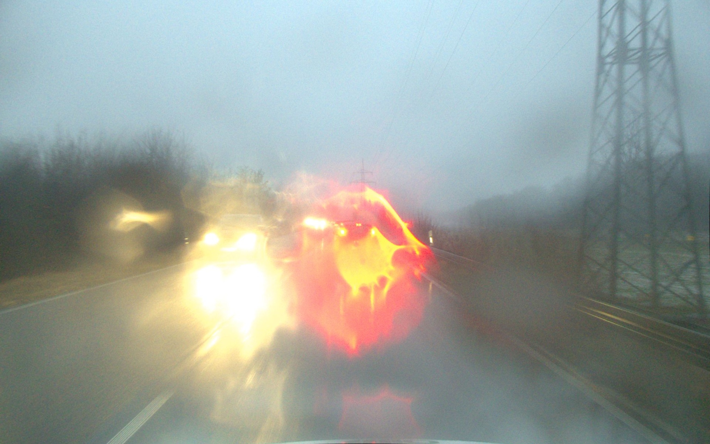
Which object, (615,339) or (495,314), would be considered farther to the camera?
(495,314)

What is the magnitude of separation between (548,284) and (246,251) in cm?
1486

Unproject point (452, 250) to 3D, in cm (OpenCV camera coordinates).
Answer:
(284, 95, 1851)

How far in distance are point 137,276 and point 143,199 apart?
54.3ft

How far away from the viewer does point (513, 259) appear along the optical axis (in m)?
12.5

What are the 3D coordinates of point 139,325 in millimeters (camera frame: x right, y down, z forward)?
(-3187, 1467, 8591)

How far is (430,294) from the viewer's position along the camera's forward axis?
877 inches

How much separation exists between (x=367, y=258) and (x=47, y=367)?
15803 millimetres

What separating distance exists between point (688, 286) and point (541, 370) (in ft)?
14.4

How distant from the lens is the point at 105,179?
2872 cm

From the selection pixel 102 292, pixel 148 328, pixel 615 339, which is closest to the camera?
pixel 615 339

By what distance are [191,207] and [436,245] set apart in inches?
848

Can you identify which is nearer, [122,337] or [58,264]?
[122,337]

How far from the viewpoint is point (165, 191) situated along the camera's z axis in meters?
35.7

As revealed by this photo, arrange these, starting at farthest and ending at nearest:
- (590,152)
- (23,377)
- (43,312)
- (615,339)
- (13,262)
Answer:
1. (590,152)
2. (13,262)
3. (43,312)
4. (615,339)
5. (23,377)

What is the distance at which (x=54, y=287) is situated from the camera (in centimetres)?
1307

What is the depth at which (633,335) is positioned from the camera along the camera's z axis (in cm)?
699

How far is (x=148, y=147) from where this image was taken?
38.5 m

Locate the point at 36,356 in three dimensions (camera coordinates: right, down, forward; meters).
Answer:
(-3.60, 1.45, 6.63)

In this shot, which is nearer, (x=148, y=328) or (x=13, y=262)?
(x=148, y=328)

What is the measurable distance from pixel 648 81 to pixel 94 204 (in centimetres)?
2461

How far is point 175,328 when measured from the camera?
8395 mm

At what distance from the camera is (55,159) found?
28.8 metres
